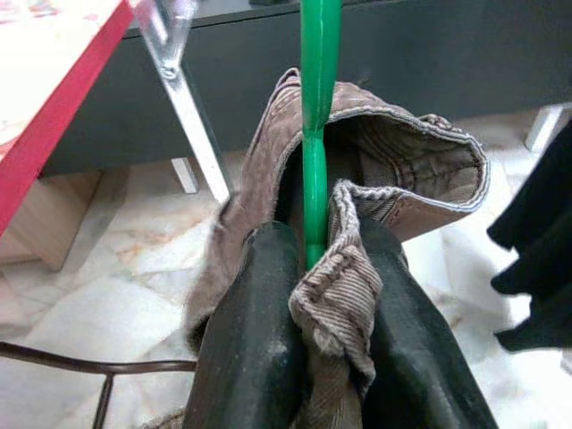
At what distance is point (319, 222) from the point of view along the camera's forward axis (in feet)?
0.270

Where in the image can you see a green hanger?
(315, 106)

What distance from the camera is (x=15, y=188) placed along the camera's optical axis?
20.7cm

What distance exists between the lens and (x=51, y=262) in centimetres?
96.1

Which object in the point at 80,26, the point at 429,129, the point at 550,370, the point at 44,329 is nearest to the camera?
the point at 429,129

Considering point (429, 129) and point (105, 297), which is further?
point (105, 297)

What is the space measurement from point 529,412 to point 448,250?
1.235ft

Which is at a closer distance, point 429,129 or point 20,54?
point 429,129

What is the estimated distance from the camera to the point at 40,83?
229 millimetres

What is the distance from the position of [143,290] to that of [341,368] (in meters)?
0.963

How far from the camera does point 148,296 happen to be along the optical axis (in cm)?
91.0

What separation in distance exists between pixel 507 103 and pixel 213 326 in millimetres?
1059

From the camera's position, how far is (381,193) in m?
0.081

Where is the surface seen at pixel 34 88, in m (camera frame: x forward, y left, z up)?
(0.225, 0.162, 0.081)

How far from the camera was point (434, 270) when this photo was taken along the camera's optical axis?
88.6 centimetres

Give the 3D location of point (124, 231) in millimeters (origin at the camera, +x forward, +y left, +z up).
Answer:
(1063, 491, -48)

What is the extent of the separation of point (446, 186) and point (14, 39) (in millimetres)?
325

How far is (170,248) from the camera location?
100.8 cm
